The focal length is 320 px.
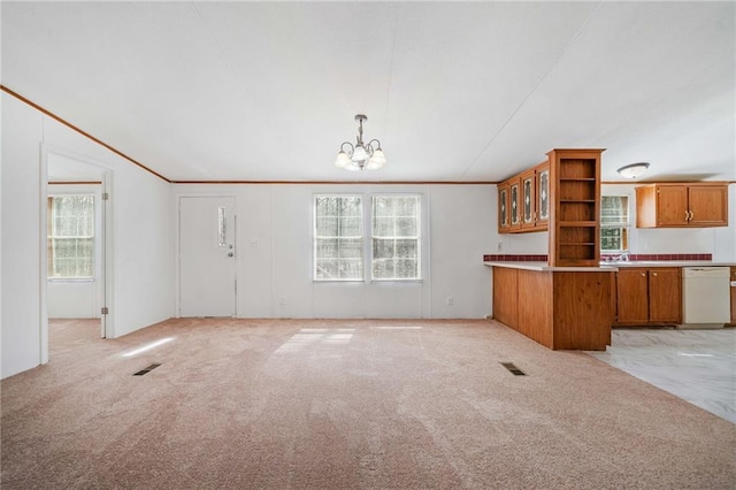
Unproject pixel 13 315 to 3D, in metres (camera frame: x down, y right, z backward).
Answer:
(0.62, -3.11, -2.80)

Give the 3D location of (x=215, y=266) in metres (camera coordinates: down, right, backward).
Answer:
(0.36, -2.61, -5.46)

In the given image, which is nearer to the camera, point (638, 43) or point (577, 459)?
point (577, 459)

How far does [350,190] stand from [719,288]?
575cm

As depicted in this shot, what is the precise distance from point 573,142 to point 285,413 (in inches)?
158

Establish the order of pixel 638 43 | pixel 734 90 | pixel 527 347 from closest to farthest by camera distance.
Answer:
pixel 638 43 → pixel 734 90 → pixel 527 347

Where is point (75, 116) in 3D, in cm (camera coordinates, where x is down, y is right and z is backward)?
(-127, -289, -315)

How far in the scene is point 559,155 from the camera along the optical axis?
3.83 meters

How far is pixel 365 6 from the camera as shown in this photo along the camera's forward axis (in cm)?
182

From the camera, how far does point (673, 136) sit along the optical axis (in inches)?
145

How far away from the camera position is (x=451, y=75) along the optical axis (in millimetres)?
2436

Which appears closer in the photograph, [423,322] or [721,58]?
[721,58]

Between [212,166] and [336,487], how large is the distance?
175 inches

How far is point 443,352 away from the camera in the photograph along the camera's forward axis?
357cm

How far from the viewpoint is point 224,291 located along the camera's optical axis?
5.46m

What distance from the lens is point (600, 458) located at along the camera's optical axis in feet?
5.69

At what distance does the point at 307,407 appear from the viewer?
2.30 m

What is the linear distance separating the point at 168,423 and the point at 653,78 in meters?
4.32

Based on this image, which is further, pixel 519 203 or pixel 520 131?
pixel 519 203

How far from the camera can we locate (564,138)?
11.7ft

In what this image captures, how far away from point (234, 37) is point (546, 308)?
13.2ft

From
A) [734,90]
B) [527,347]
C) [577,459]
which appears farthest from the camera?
[527,347]

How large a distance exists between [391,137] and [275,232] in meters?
2.85
